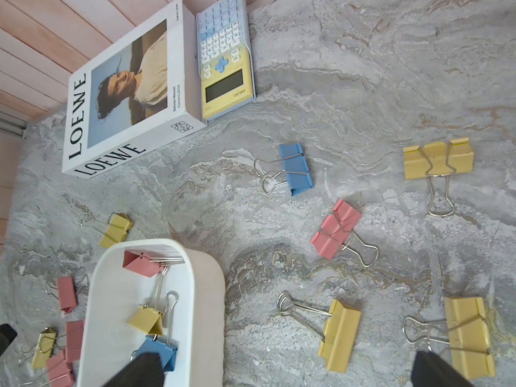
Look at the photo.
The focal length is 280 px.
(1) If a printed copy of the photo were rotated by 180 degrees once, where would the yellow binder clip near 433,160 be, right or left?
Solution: left
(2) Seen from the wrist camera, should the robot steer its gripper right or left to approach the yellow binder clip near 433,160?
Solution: right
